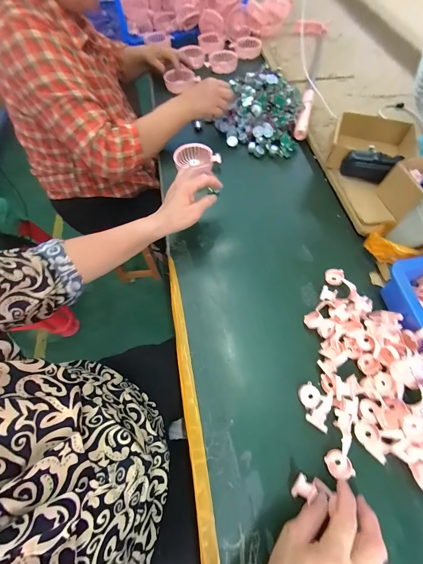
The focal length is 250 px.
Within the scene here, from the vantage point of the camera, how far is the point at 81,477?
0.260 m

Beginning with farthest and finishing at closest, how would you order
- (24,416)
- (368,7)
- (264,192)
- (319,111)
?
(368,7) > (319,111) > (264,192) > (24,416)

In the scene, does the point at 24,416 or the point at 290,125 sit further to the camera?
the point at 290,125

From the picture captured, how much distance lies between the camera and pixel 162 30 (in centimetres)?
85.3

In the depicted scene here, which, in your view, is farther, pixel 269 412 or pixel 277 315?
pixel 277 315

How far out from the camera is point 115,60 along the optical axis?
823 millimetres

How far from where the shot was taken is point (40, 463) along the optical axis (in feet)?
0.737

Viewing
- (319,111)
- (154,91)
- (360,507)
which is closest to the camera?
(360,507)

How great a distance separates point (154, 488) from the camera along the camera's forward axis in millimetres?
383

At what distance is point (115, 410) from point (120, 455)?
6.0 centimetres

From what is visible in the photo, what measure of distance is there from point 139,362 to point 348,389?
0.426 meters

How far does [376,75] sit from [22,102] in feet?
2.904

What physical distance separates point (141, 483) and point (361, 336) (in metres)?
0.377

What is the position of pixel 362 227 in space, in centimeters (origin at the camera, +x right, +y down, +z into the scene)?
(28.7, -10.3, 47.0)

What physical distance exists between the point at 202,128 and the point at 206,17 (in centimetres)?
53.2

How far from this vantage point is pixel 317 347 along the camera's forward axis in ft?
1.281

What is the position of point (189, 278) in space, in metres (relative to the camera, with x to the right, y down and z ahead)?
(-0.041, -0.007, 0.471)

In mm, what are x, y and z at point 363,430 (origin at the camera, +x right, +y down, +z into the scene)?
(202, 198, 330)

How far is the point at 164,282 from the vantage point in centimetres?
118.8

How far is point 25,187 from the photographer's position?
1.586 metres

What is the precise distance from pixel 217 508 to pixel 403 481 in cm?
23.7

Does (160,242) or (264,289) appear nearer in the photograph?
(264,289)

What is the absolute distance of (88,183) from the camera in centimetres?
70.0
